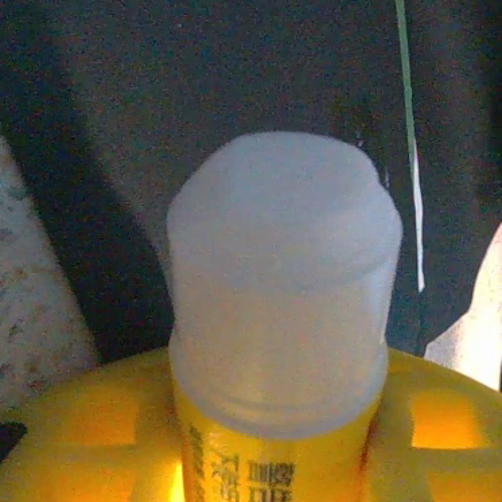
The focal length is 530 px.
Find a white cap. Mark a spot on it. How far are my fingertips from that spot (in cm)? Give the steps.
Where the fingertips would meet: at (272, 372), depth ≈ 9.3 cm
White cap: at (284, 228), depth ≈ 4.5 cm
Forward = object depth - fingertip depth = 4.5 - 9.3 = -4.8 cm
Right of the fingertips ≈ 0.0 cm
Down from the fingertips ≈ -3.0 cm
Straight-line distance = √(forward² + right² + down²) = √((-4.8)² + 0.0² + (-3.0)²) = 5.7 cm
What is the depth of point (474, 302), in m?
0.28
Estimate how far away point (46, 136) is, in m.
0.07
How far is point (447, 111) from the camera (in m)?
0.17
